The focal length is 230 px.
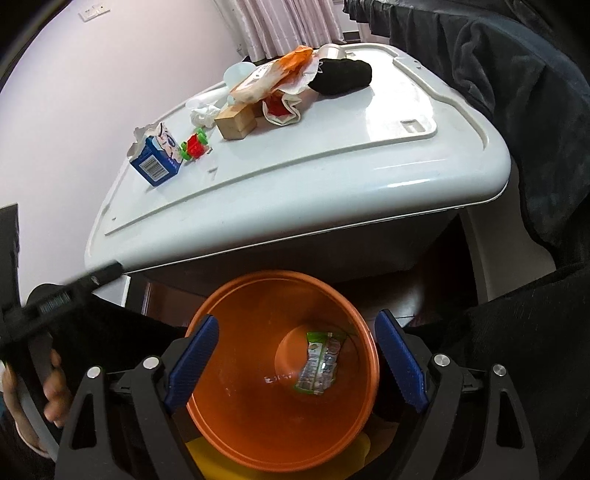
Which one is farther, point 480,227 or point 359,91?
point 480,227

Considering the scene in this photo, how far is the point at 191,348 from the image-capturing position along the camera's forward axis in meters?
0.08

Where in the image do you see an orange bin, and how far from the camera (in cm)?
(257, 417), 29.7 cm

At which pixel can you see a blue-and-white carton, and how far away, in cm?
[157,160], 24.0 cm

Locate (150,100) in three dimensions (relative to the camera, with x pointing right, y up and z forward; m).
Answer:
(-0.635, 0.669, 0.654)

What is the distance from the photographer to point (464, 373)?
0.06 m

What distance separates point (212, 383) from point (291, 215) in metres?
0.27

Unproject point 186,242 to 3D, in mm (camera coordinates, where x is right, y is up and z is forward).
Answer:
(-108, 14, 202)

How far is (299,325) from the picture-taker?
44.4 centimetres

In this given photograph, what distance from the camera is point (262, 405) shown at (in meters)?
0.34

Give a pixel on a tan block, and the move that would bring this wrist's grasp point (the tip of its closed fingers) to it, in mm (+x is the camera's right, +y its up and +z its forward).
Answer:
[236, 122], offset (-74, 196, 102)

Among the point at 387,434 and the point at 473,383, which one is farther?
the point at 387,434

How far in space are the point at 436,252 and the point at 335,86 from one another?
1.342ft

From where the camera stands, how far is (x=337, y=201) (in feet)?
0.56

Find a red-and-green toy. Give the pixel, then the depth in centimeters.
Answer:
[195,146], 25.5 centimeters

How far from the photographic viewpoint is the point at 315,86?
9.13 inches

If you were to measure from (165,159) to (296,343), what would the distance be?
1.326ft

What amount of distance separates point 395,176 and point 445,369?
5.79 inches

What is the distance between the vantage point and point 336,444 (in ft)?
0.54

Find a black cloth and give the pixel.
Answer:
(340, 75)

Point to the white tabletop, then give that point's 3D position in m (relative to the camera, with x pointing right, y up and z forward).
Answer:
(387,155), at (0.079, 0.088, 0.175)

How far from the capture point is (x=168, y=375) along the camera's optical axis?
6.2cm

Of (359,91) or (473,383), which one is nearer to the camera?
(473,383)
